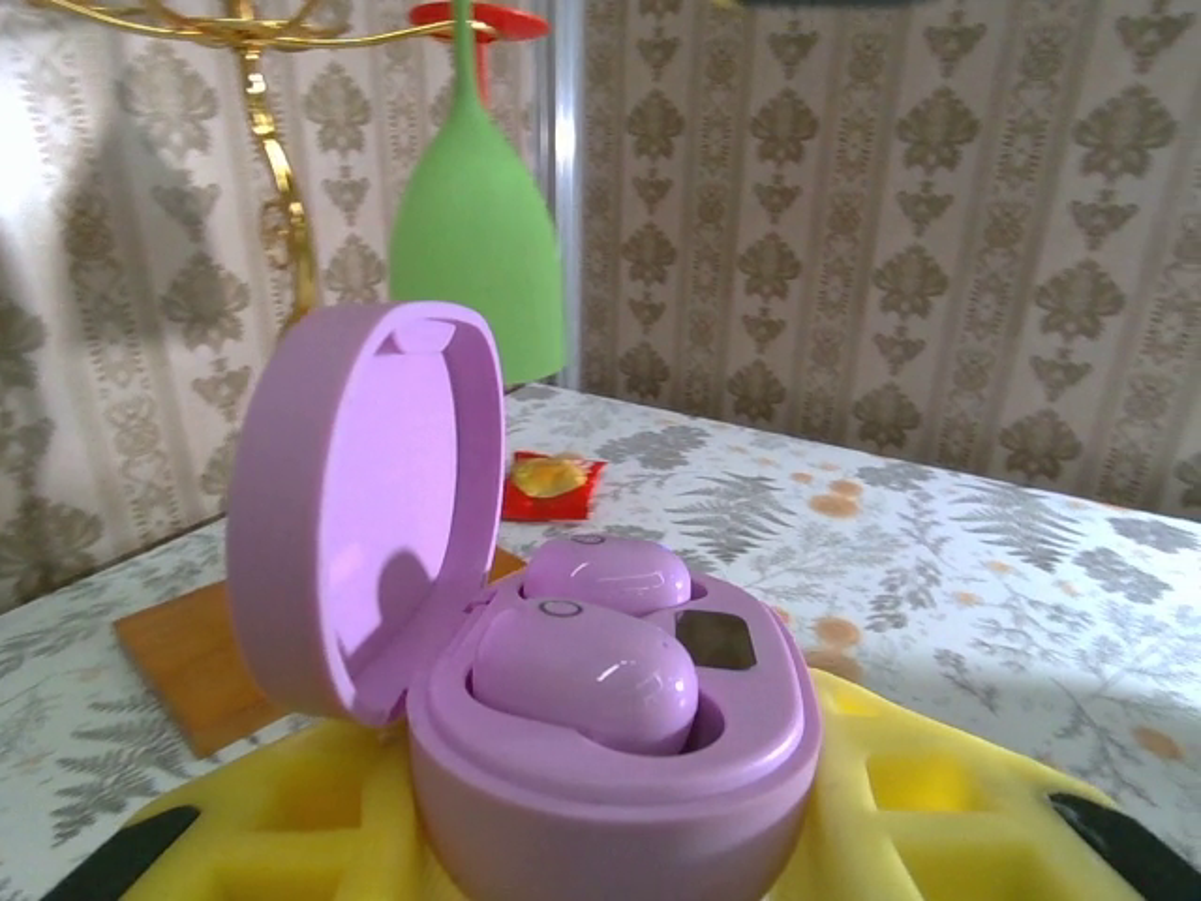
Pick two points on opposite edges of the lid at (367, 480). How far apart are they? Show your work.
Real size ≈ 3.6 cm
Endpoints: (339, 716), (389, 304)
Size in pixels = √((389 - 339)² + (716 - 304)²) = 415 px
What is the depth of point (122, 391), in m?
0.496
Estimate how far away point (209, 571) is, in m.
0.492
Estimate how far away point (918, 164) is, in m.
0.661
